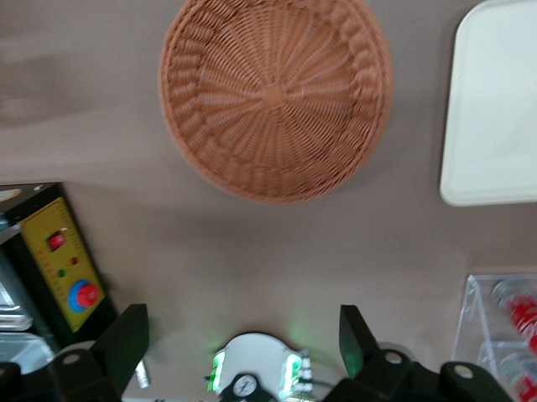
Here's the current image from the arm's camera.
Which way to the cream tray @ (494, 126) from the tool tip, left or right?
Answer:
right
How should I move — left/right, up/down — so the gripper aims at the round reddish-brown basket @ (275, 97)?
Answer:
right: 2.1 cm and up: 15.1 cm
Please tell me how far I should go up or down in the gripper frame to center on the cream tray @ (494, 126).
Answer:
up: 11.2 cm
